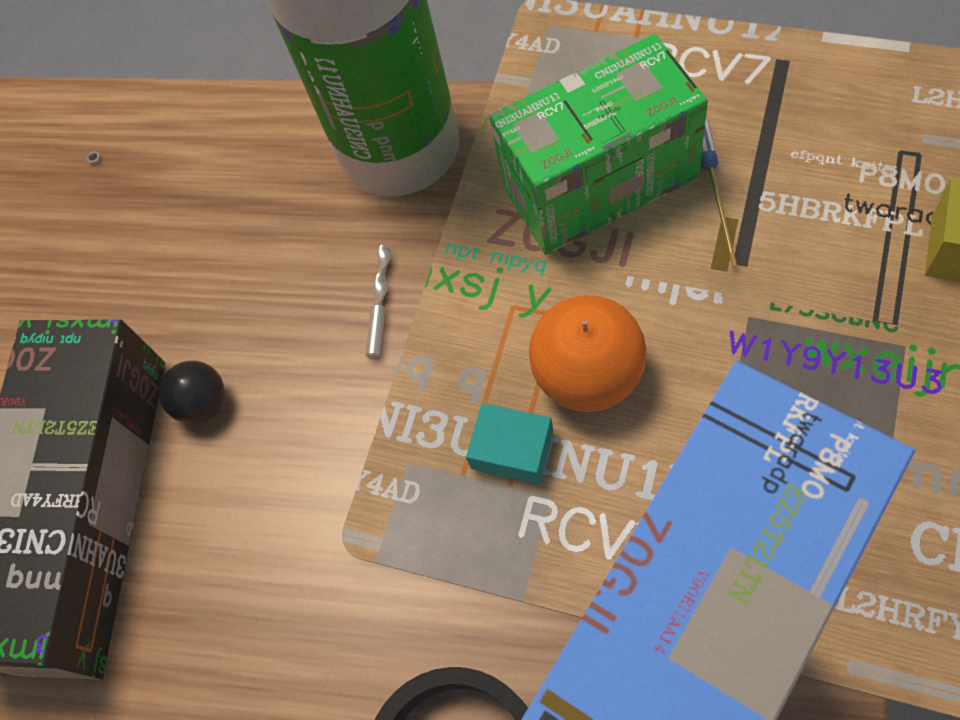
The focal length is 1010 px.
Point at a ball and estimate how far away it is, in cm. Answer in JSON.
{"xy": [191, 392], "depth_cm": 61.2}
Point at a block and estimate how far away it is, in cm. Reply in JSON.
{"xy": [510, 443], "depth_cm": 58.4}
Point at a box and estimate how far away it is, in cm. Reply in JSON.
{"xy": [70, 489], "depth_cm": 56.4}
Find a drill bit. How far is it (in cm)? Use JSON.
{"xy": [378, 307], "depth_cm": 65.0}
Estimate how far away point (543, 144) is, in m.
0.595
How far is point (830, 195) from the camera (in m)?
0.648
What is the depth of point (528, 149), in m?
0.595
